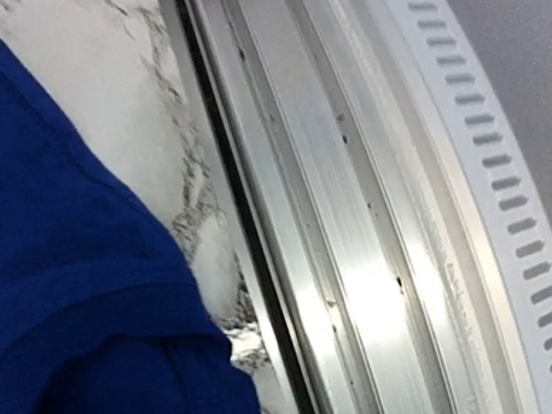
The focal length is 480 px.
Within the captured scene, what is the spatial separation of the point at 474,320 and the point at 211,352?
0.339ft

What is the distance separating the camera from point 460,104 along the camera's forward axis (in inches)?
8.09

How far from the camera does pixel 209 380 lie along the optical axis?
14.1cm

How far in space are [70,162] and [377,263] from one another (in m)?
0.12

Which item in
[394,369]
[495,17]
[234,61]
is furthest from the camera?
[495,17]

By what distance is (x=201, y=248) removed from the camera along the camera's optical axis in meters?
0.16

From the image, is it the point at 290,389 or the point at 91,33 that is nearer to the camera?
the point at 290,389

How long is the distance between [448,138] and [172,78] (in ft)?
0.39

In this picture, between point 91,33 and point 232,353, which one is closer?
point 232,353

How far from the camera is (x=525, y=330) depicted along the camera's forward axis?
0.18 metres

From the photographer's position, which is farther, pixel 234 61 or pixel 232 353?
pixel 234 61

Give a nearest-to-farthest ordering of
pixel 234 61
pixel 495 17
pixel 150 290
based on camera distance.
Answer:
1. pixel 150 290
2. pixel 234 61
3. pixel 495 17

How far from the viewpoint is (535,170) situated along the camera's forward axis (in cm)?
20.4

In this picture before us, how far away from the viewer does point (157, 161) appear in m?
0.17

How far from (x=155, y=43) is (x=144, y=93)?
0.080 ft

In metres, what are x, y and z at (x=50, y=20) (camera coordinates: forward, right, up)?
(0.180, -0.095, 0.082)

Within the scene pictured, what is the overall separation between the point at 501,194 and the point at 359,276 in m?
0.08

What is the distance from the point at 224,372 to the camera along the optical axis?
144 mm

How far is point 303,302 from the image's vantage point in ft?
0.54

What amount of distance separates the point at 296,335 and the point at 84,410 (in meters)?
0.08

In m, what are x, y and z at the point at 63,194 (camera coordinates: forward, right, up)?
(0.152, -0.072, 0.006)

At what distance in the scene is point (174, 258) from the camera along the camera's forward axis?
152 mm

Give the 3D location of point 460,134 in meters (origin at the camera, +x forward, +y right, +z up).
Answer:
(0.200, 0.081, 0.033)
